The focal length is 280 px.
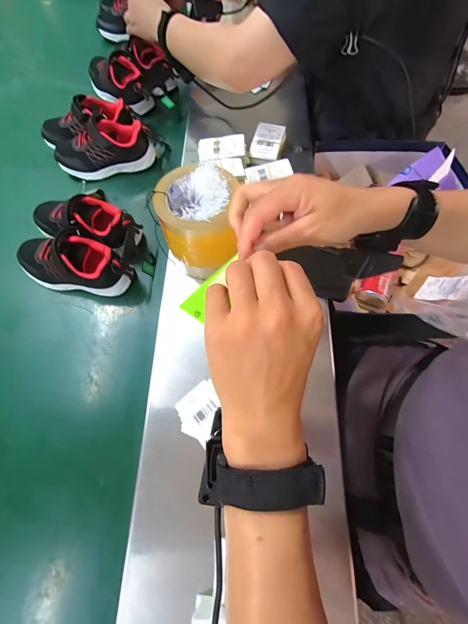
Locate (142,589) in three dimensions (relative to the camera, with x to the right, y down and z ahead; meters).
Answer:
(-0.095, 0.288, 0.295)

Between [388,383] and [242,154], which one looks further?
[242,154]

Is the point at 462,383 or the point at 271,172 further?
the point at 271,172

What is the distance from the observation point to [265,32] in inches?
15.89

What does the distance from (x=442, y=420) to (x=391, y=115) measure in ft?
1.972

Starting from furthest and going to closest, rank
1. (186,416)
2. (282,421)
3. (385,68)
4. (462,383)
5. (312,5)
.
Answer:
(385,68)
(312,5)
(186,416)
(462,383)
(282,421)

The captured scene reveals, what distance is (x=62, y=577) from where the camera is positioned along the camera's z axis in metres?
0.319

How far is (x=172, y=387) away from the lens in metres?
0.378

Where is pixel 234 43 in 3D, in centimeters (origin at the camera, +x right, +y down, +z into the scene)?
(0.1, -41.3, 43.7)

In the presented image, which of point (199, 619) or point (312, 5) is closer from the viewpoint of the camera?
point (199, 619)

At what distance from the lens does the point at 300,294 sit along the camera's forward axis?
0.577 feet

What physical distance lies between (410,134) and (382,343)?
486 mm

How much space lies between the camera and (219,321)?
0.576 ft

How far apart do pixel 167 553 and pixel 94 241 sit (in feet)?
1.344

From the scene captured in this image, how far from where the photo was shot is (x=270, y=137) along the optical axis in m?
0.511

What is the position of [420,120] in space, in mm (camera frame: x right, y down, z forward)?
(382, -393, 584)

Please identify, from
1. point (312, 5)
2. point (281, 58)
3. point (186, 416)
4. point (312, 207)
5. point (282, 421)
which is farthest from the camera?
point (281, 58)

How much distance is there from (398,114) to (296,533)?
2.355 feet

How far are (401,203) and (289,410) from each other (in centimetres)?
19.5

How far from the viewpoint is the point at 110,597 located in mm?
310

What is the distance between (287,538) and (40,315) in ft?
1.473

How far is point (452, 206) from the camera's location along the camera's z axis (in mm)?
268

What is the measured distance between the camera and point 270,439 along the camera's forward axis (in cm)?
17.3
